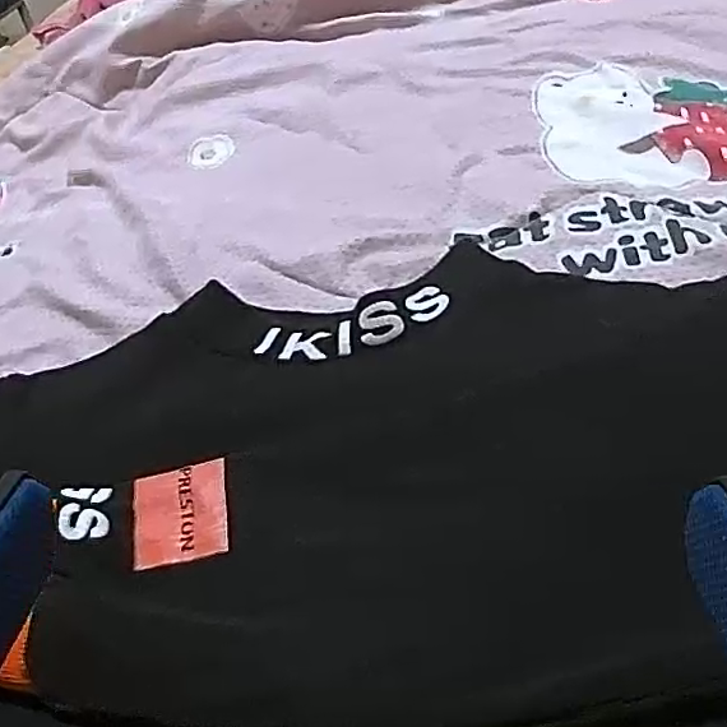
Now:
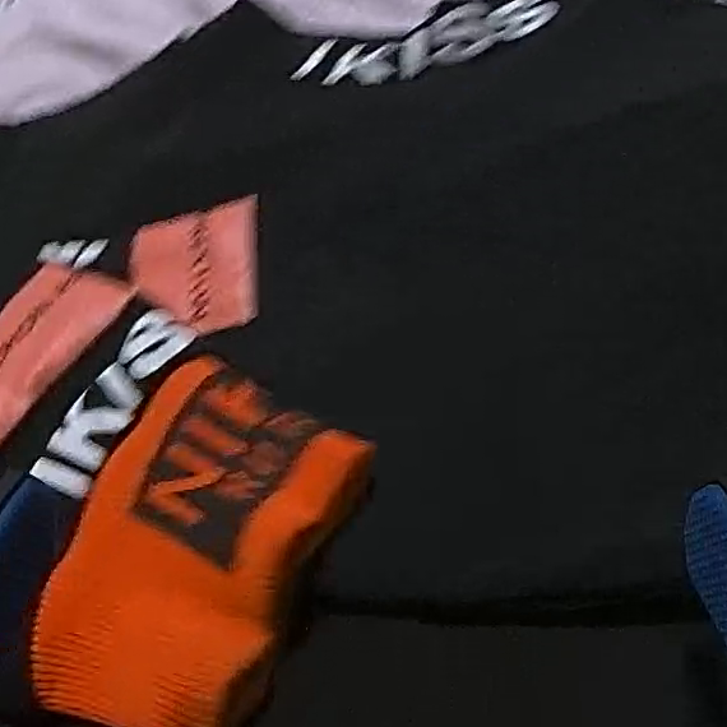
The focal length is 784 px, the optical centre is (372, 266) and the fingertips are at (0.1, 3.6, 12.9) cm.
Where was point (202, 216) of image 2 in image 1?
[186, 471]
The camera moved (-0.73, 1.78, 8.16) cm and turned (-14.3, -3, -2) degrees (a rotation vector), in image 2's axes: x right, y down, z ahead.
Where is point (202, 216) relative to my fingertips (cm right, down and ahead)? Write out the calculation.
Same point in image 1: (186, 471)
Lens distortion: too large to triangulate
Depth: about 24.2 cm
Right of the camera = (x - centre x) * depth / focal length = (202 - 372) * 24.2 / 784 = -5.2 cm
Down from the camera = (y - centre y) * depth / focal length = (216 - 266) * 24.2 / 784 = -1.5 cm
Offset = (right, down, depth) - fingertips = (-5.2, -1.5, 24.2) - (0.1, 3.6, 12.9) = (-5.3, -5.1, 11.3) cm
Would closing now pinch that exact spot? no
